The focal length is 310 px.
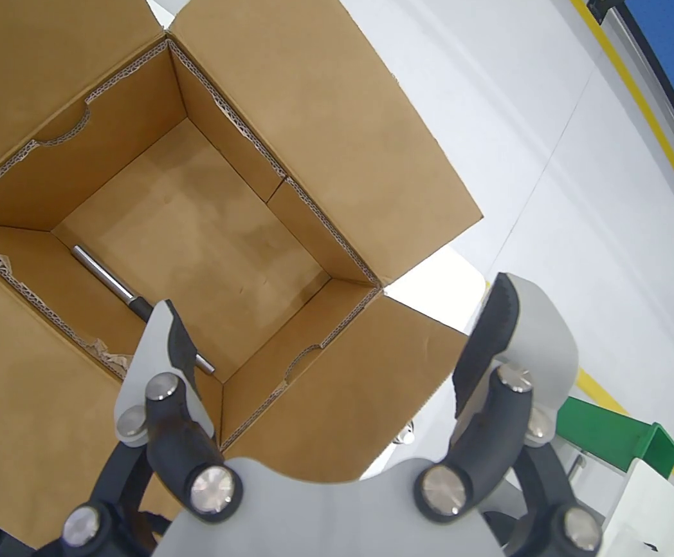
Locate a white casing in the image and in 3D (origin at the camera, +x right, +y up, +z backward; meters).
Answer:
[655, 517], at (1.105, -0.831, -0.989)

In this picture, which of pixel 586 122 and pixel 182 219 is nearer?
pixel 182 219

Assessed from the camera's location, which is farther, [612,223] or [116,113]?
[612,223]

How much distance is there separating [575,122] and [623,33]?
28.20 inches

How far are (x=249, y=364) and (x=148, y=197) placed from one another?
0.25m

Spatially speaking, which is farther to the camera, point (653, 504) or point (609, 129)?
point (609, 129)

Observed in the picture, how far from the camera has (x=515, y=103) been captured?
136.9 cm

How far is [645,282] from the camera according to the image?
183.2 cm

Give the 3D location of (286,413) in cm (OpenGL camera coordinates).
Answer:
(-4.9, -12.5, -28.4)

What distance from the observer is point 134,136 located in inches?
12.93

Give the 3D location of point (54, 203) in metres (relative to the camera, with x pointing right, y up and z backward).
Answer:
(-0.301, 0.077, -0.313)

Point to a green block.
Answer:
(622,440)

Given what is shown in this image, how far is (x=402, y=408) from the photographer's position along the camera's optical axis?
22.7 centimetres

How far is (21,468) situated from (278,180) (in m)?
0.30

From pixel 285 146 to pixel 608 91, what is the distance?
88.34 inches

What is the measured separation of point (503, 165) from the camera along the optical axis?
1.37 metres

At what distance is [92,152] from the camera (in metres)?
0.29

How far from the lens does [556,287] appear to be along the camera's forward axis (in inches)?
61.06

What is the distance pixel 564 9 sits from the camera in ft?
4.73
